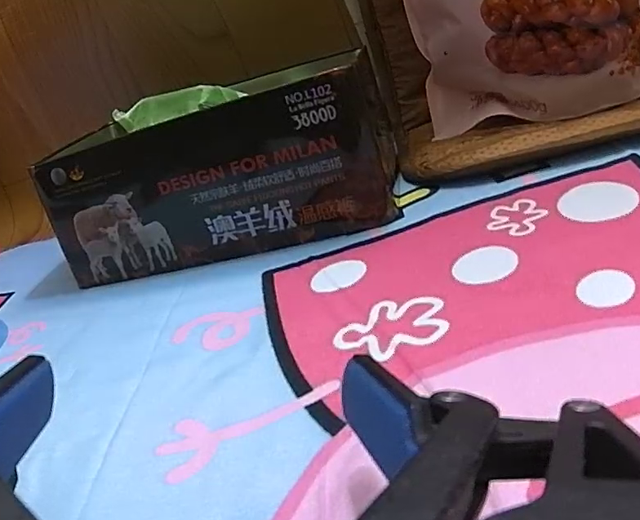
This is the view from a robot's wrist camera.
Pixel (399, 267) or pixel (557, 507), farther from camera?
Pixel (399, 267)
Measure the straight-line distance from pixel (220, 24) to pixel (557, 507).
Approx. 43.2 cm
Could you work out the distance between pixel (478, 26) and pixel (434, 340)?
Approx. 22.8 cm
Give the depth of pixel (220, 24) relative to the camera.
Approx. 43.0 cm
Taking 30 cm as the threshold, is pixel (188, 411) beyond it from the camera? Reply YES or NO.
NO
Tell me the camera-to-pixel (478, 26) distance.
Approx. 34.9 cm
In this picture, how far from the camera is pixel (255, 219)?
Approx. 31.6 cm
